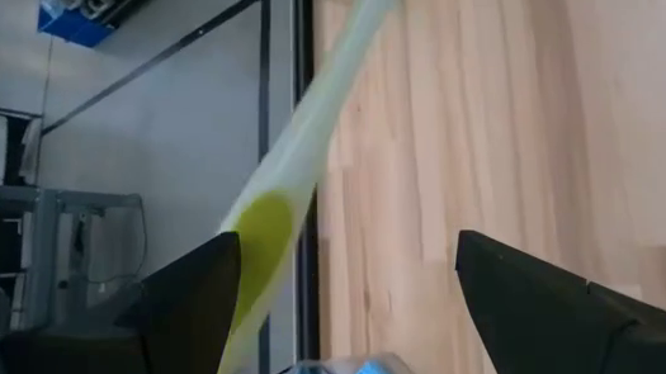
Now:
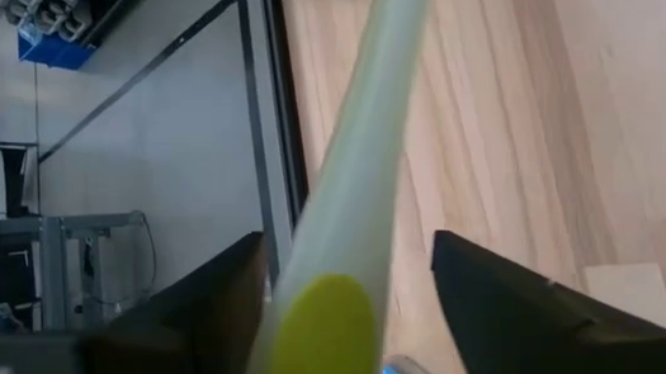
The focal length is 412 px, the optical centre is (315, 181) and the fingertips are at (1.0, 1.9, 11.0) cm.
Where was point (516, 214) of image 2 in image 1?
[514, 228]
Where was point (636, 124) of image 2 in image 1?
[633, 156]
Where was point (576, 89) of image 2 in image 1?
[582, 115]
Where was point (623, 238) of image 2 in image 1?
[610, 260]
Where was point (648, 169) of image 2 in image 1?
[641, 198]
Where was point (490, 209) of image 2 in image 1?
[489, 221]
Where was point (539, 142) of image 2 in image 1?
[542, 162]
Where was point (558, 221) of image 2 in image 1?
[552, 238]
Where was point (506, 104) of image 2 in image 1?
[515, 123]
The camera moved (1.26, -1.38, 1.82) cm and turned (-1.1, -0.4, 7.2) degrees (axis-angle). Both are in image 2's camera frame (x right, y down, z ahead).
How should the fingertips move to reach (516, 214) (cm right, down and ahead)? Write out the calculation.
Same point in image 1: (514, 228)
Lens distortion: small
Without the rotation = (514, 228) rotated by (1.1, 0.4, -7.2) degrees = (521, 195)
Parallax in y = 195 - 214 = -19 px
Pixels from centre = 195 - 181 = 14 px
Depth = (focal length · move down - pixels from centre · move ahead) / parallax = (412 · (-1.38) - 14 · 1.82) / (-19) = (-568.56 - 25.48) / (-19) = -594.04 / (-19) = 31.3 cm
Right of the camera ≈ 15.4 cm
Down from the camera ≈ 2.6 cm
From the fingertips = (right, down, depth) - fingertips = (15.4, 2.6, 31.3) - (1.0, 1.9, 11.0) = (14.4, 0.7, 20.3) cm
Would the fingertips close on that exact spot? no
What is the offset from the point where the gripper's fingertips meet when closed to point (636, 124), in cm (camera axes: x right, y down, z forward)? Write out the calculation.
Same point in image 1: (633, 156)
Lens distortion: small
Without the rotation = (633, 156) rotated by (1.1, 0.4, -7.2) degrees = (632, 108)
Parallax in y = 108 - 124 = -16 px
Pixels from centre = 108 - 181 = -73 px
Depth = (focal length · move down - pixels from centre · move ahead) / parallax = (412 · (-1.38) - (-73) · 1.82) / (-16) = (-568.56 - (-132.86)) / (-16) = -435.7 / (-16) = 27.2 cm
Right of the camera ≈ 21.5 cm
Down from the camera ≈ -3.8 cm
From the fingertips = (right, down, depth) - fingertips = (21.5, -3.8, 27.2) - (1.0, 1.9, 11.0) = (20.5, -5.7, 16.2) cm
Would the fingertips close on that exact spot? no
